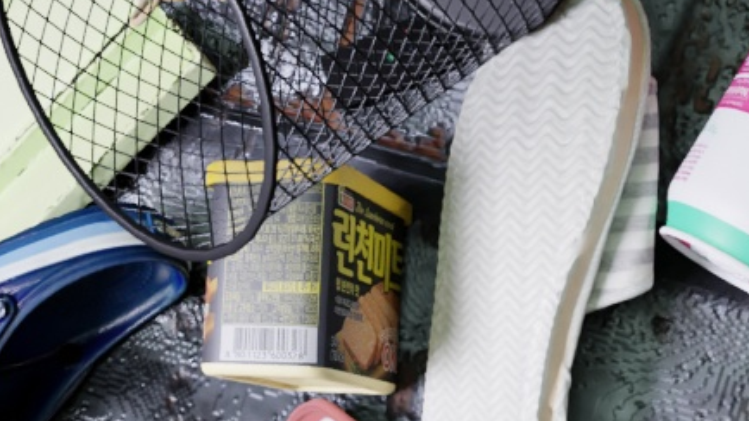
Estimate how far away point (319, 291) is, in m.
0.755
